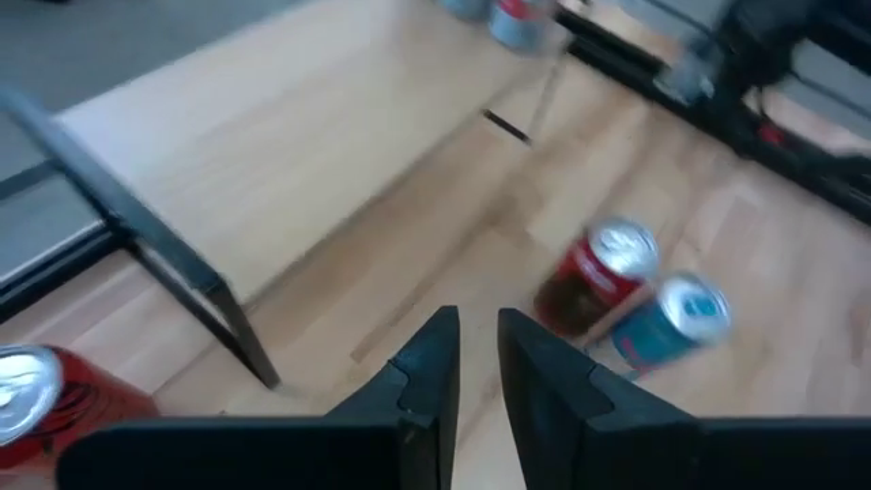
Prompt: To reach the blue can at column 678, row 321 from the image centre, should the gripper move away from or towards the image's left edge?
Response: Away from

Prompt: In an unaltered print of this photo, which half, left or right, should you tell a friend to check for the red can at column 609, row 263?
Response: Right

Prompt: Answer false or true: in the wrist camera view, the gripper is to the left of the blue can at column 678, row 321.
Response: True

